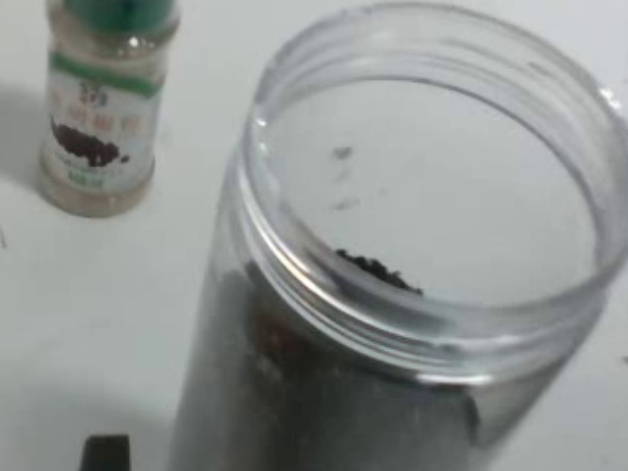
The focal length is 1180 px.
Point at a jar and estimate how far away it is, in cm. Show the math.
Position in the image: (324, 409)
Edges: (212, 256), (539, 389)
Apparent size = sqrt((539 - 212)^2 + (389 - 256)^2) = 353 px
Actual size ≈ 5.6 cm
Distance = focal length * actual size / apparent size = 1180 * 5.6 / 353 = 18.7 cm
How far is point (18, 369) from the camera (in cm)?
35.4
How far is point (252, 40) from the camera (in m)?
0.441
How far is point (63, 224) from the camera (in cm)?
38.5
